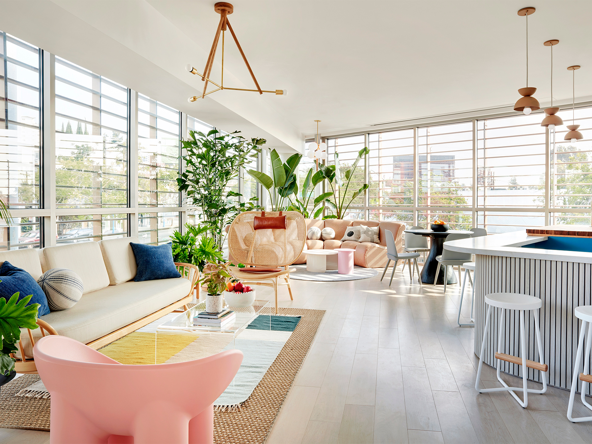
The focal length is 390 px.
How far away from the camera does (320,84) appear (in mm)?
5472

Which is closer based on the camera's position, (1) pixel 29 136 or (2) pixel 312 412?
(2) pixel 312 412

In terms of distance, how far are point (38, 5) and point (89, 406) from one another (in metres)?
2.52

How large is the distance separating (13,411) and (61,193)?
2.12 meters

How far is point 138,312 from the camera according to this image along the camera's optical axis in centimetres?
296

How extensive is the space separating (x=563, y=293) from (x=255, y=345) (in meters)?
2.27

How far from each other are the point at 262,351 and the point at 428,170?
592cm

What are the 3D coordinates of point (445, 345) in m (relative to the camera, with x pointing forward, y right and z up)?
(3.15, 1.22, -1.01)

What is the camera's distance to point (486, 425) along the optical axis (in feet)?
6.51

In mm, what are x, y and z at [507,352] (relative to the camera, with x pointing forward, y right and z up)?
(2694, 1487, -919)

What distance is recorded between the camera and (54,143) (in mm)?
3518

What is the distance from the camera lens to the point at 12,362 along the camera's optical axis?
153 centimetres

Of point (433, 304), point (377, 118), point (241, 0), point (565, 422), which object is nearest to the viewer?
point (565, 422)

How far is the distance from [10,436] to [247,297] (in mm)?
1706

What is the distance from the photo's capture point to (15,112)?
3215 millimetres

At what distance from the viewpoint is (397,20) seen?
359 centimetres

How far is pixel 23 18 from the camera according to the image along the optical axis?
2577 mm

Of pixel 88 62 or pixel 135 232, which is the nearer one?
pixel 88 62

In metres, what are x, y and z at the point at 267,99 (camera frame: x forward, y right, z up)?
(6.20, -0.46, 1.97)

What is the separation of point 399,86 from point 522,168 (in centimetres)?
296

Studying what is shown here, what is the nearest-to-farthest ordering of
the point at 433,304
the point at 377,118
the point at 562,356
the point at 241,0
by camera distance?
1. the point at 562,356
2. the point at 241,0
3. the point at 433,304
4. the point at 377,118

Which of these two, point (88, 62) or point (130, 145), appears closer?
point (88, 62)

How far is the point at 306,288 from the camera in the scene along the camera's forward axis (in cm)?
542
